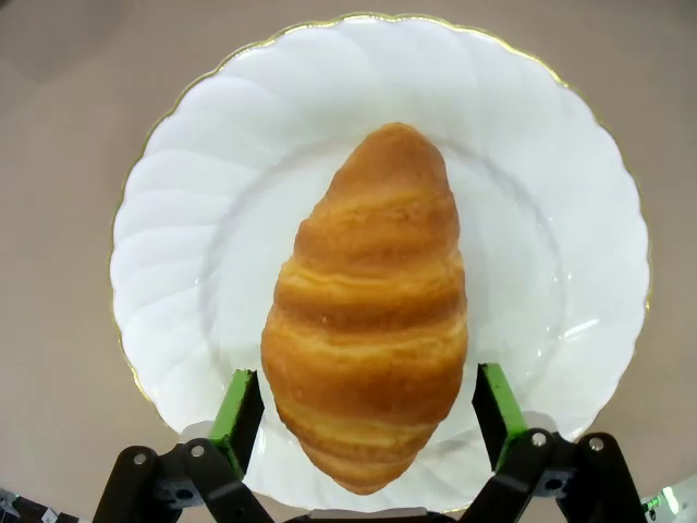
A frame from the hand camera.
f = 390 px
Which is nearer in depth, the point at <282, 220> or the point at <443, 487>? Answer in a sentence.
That's the point at <282, 220>.

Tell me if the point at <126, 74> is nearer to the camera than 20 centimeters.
Yes

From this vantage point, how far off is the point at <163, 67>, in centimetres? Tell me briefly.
12.3 centimeters, roughly.

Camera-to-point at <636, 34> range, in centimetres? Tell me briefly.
Somewhere near 10.6 centimeters.

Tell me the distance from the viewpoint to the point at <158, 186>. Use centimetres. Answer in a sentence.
It's 12.7 centimeters away.

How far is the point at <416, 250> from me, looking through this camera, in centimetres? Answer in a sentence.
It's 10.8 centimeters away.

